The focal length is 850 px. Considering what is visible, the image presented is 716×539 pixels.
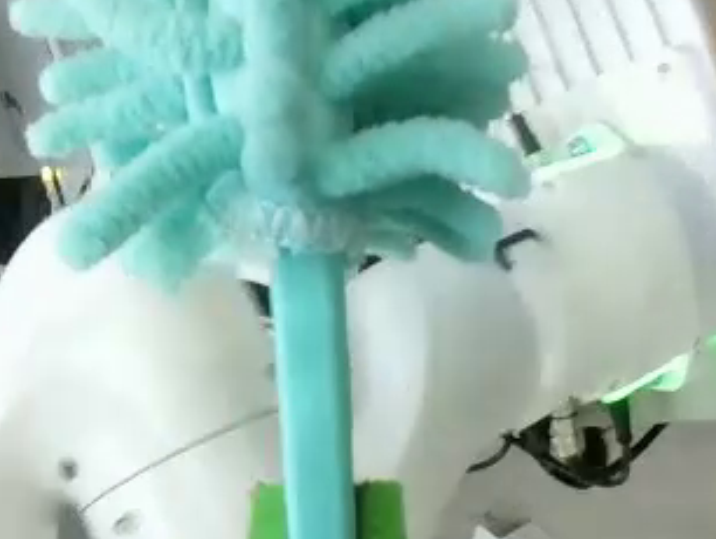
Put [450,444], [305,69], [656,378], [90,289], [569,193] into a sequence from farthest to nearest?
[656,378] > [569,193] > [450,444] > [90,289] > [305,69]

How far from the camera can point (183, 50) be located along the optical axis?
102 mm

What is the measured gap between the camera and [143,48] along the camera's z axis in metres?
0.104

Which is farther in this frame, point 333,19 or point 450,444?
point 450,444

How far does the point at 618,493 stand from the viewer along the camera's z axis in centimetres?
161.5

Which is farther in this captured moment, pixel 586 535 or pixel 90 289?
pixel 586 535

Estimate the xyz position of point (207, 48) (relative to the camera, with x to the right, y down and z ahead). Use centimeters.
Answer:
(-1.8, -2.7, 10.1)

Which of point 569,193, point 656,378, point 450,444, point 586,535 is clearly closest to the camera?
point 450,444

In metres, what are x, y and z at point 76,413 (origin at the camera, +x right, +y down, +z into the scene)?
(-0.109, 0.055, 0.314)

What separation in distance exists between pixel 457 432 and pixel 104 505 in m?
0.160

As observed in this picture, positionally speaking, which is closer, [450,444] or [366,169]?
[366,169]

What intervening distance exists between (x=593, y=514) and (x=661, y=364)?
1305 mm

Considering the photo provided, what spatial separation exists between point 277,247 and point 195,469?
0.762 ft

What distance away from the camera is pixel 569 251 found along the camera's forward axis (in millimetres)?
436

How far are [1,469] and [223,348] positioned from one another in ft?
0.338

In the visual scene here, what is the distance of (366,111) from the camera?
0.106m

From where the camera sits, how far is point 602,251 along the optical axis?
446mm

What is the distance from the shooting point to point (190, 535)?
0.313 metres

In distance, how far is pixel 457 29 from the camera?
102 mm

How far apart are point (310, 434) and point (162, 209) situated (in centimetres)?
3.5

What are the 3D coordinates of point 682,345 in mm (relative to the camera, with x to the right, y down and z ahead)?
(201, 44, 499)

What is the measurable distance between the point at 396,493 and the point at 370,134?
2.42 inches

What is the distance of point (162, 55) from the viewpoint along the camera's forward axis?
0.104 meters
